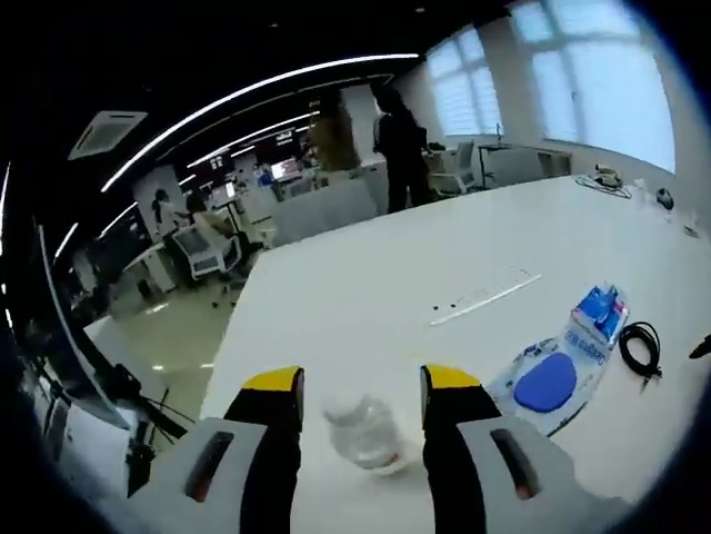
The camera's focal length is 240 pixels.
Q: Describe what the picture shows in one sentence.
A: A gripper with yellow-tipped black jaws is over a clear object on a white table, with a blue and white packet, a coiled black cable and a thin white stick nearby, and people and desks in the background.
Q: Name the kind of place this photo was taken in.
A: An open-plan office
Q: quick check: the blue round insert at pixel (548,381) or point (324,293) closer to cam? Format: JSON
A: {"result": "blue round insert at pixel (548,381)"}
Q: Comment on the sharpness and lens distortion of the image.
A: Somewhat blurry, with strong fisheye distortion
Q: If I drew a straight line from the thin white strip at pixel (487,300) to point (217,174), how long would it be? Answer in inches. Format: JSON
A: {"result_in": 144}
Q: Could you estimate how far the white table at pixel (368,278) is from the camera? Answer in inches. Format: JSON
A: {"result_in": 22}
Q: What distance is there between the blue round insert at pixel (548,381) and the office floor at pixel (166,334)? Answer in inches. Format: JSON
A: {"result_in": 129}
